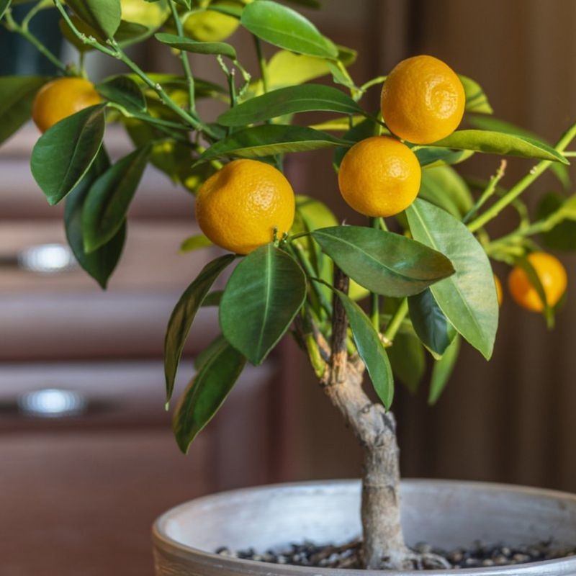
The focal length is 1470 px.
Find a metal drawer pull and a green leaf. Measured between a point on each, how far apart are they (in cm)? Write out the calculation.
Metal drawer pull: at (52, 403), depth ~ 159.3 cm
Green leaf: at (468, 276), depth ~ 61.4 cm
Gap across the image ~ 35.4 cm
Depth gap = 159.3 - 61.4 = 97.9 cm
Straight-line distance = sqrt(gap across the image**2 + depth gap**2) = sqrt(35.4**2 + 97.9**2) = 104.1 cm
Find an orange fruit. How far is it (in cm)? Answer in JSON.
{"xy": [245, 206], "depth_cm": 59.7}
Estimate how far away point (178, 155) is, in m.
0.761
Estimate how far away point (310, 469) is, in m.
2.098
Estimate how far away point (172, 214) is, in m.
1.622
